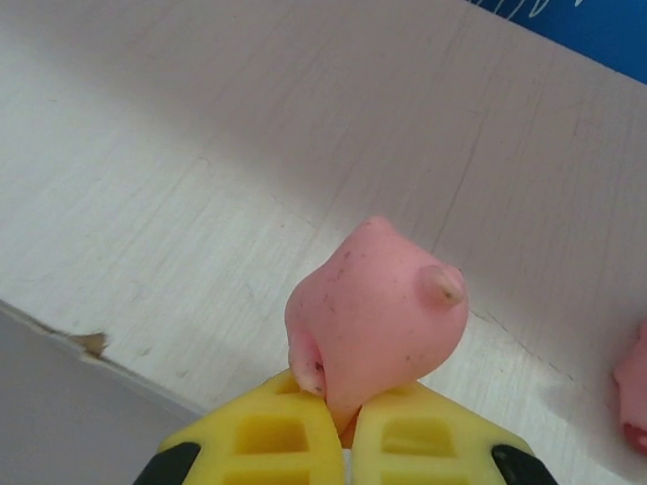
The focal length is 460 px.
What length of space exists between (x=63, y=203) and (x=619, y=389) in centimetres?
16.6

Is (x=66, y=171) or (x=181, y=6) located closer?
(x=66, y=171)

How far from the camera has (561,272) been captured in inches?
5.75

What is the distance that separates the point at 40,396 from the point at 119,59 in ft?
0.401

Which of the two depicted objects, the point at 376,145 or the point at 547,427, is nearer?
the point at 547,427

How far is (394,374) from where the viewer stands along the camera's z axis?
7.6 cm

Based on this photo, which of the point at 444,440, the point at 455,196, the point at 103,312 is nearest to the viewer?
the point at 444,440

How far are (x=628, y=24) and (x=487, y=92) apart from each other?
238 mm

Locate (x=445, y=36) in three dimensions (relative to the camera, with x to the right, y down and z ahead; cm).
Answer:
(5.1, -8.6, 18.6)

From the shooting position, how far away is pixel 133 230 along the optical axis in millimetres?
131

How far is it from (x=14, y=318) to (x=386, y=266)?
4.05 inches

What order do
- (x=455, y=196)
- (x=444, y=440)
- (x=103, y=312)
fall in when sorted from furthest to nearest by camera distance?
(x=455, y=196) > (x=103, y=312) > (x=444, y=440)

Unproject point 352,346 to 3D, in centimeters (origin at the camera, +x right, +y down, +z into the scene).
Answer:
(0.5, 1.7, 7.6)

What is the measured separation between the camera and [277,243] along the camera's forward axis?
0.447 feet

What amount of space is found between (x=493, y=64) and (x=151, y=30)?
13.4cm

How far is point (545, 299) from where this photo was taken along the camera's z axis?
14.1 centimetres

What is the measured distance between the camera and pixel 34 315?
118mm

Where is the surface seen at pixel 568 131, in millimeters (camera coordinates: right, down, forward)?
(96, -44, 174)

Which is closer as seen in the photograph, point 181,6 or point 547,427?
point 547,427

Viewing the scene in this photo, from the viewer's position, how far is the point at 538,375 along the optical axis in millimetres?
130

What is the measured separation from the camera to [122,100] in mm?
150

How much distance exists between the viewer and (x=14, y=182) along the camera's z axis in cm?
13.2
